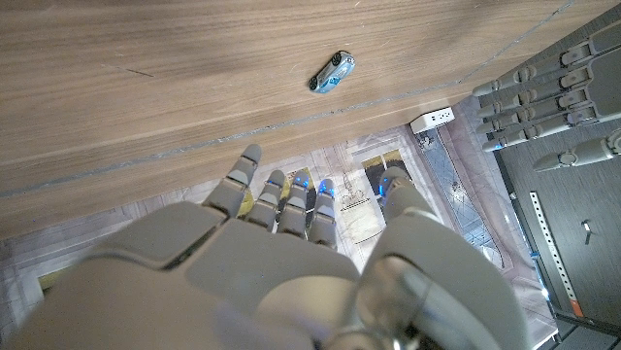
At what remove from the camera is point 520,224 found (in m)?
1.78

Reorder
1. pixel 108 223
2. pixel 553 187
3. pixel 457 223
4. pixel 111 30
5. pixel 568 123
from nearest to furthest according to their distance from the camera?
1. pixel 111 30
2. pixel 568 123
3. pixel 108 223
4. pixel 457 223
5. pixel 553 187

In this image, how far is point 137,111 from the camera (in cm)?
24.7

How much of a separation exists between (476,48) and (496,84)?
0.14 m

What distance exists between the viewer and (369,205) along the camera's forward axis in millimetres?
719

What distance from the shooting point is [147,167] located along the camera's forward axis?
39.2cm

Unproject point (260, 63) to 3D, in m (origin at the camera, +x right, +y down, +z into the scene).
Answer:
(-0.061, -0.124, 0.245)

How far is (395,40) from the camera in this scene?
0.29 m

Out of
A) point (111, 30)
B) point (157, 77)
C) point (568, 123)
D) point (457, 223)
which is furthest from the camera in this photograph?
point (457, 223)

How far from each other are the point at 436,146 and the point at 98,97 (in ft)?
3.11

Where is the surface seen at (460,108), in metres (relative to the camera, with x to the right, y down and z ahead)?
(0.592, -0.278, 0.875)

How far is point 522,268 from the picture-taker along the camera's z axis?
80.1 cm

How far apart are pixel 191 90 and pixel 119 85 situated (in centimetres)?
6.2

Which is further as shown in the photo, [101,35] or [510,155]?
[510,155]

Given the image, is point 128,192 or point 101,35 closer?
point 101,35

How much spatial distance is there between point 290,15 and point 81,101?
214mm

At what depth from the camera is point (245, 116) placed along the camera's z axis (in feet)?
1.13

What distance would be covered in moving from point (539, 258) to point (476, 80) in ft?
6.23

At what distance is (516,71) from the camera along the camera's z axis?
0.944ft

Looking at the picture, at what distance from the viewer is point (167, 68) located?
0.21 meters

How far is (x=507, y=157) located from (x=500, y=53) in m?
1.70

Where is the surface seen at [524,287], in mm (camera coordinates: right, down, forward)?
(765, 352, 787)

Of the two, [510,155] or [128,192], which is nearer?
[128,192]
